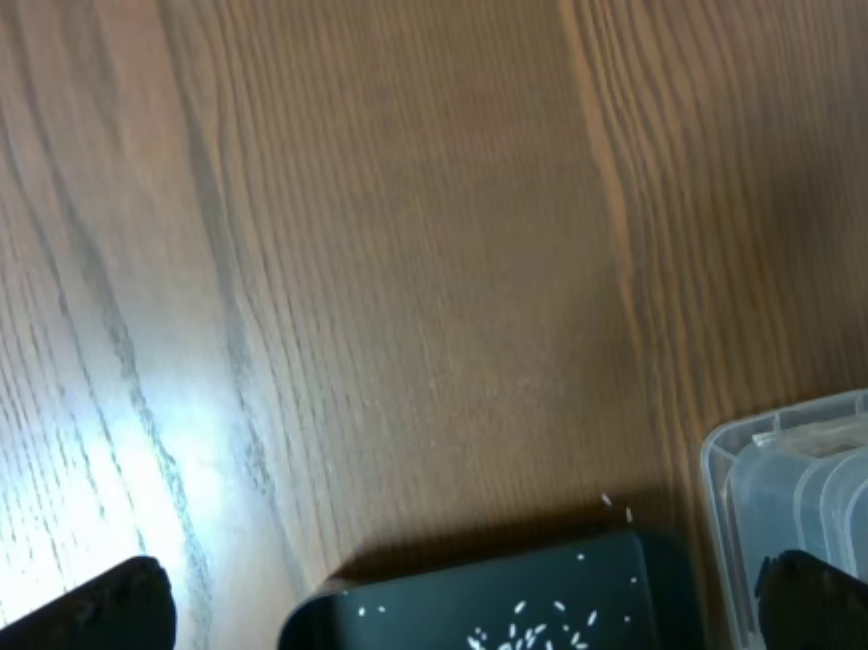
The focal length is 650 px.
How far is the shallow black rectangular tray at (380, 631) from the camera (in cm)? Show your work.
Physical size ~ 20.7 cm
Edges: (286, 624), (699, 624)
Size in the image = 699 - 286 = 413 px
Distance from the camera = focal length * physical size / size in the image = 650 * 20.7 / 413 = 32.6 cm
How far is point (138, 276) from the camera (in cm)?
31.3
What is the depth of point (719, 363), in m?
0.334
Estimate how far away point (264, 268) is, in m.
0.317
